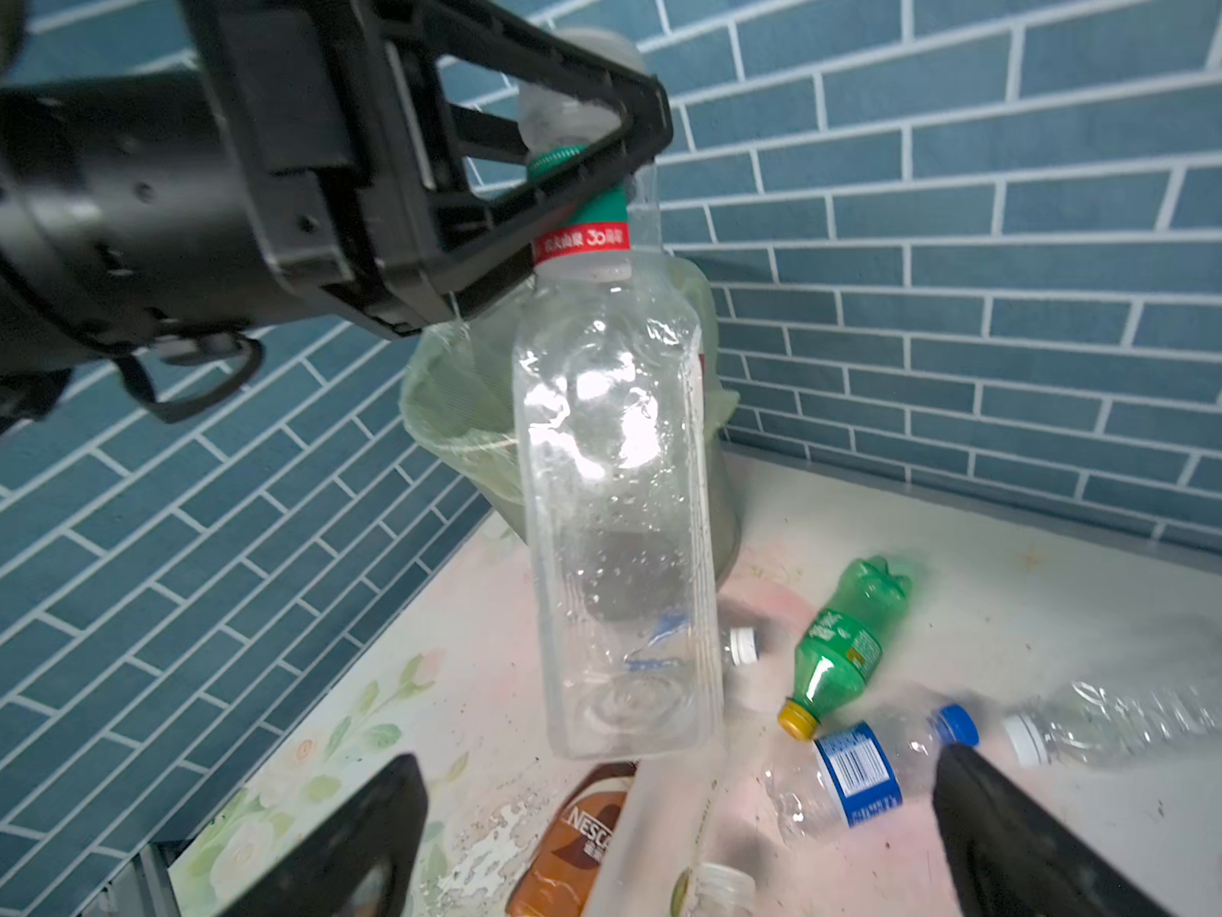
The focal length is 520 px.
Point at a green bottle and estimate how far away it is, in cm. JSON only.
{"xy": [836, 657], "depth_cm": 41.9}
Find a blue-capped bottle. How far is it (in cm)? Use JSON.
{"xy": [836, 781], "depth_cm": 36.4}
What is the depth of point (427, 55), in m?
0.12
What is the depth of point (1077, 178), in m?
0.33
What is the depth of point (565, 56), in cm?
13.3
